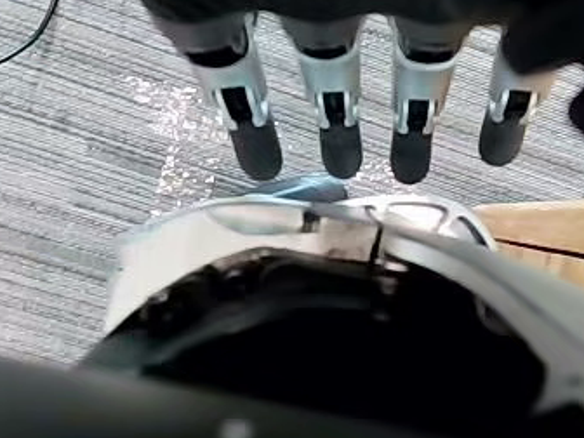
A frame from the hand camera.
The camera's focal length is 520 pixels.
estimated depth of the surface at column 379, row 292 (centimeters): 11.8
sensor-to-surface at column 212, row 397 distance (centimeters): 5.6
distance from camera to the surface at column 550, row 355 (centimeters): 7.6
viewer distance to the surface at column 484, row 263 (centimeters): 9.9
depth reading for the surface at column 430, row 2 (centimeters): 7.7
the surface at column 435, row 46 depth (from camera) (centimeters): 11.8
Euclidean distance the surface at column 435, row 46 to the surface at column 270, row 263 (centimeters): 6.7
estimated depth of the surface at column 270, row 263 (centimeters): 13.8
